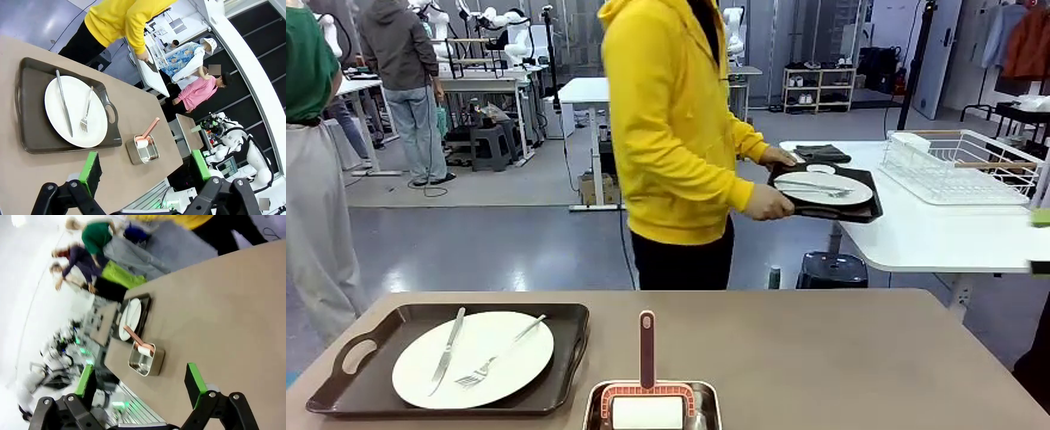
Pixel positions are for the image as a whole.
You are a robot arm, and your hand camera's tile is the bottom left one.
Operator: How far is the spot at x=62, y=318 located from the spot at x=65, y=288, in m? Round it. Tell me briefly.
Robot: I get 0.9 metres.
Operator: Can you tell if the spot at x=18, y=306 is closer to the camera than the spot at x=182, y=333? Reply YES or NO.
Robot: NO
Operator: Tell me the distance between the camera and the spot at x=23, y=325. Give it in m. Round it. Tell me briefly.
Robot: Roughly 3.8 metres.
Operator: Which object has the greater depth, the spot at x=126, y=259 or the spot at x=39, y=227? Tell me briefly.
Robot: The spot at x=39, y=227 is farther.
